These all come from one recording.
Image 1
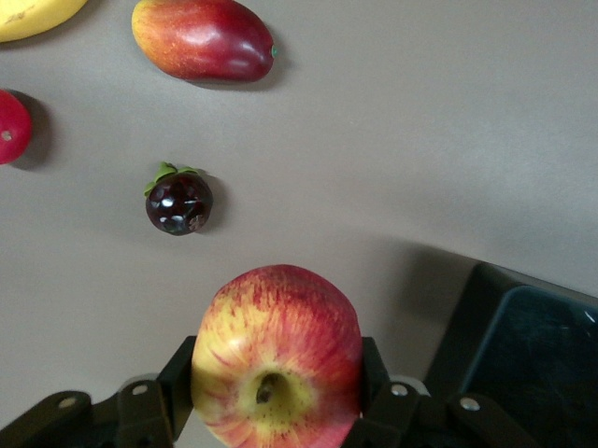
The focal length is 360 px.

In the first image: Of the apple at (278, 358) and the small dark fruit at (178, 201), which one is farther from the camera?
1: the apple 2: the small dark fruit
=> 2: the small dark fruit
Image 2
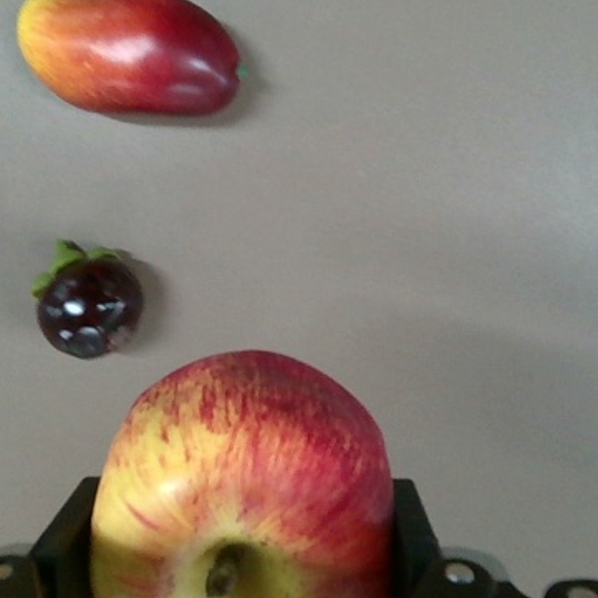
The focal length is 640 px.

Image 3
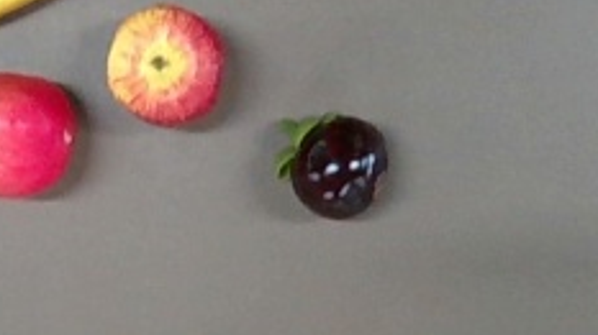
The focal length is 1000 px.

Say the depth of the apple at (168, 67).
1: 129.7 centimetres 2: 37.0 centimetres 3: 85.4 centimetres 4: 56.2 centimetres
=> 4: 56.2 centimetres
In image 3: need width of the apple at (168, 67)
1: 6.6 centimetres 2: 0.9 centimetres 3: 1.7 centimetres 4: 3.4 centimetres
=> 1: 6.6 centimetres
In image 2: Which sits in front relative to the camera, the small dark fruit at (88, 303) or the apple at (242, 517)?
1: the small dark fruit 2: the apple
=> 2: the apple
